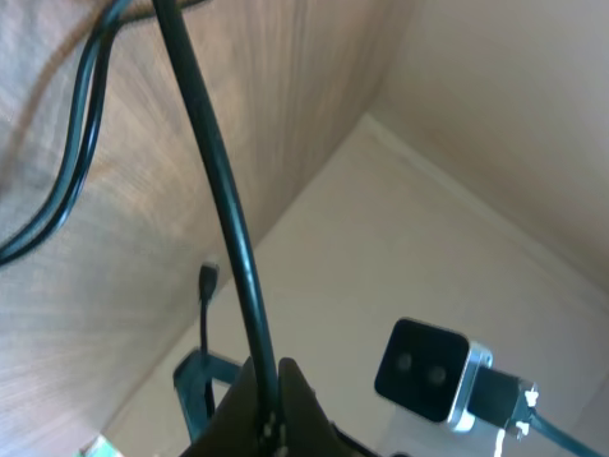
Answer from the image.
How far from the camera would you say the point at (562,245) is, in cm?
78.0 centimetres, roughly.

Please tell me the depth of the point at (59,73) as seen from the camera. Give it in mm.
I'd estimate 126 millimetres.

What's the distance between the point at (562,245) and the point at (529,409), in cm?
About 70.7 centimetres, straight-line.

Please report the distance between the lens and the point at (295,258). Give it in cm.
Maybe 78.0 centimetres.

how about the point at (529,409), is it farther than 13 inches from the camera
no

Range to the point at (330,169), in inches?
Close to 31.7 inches.

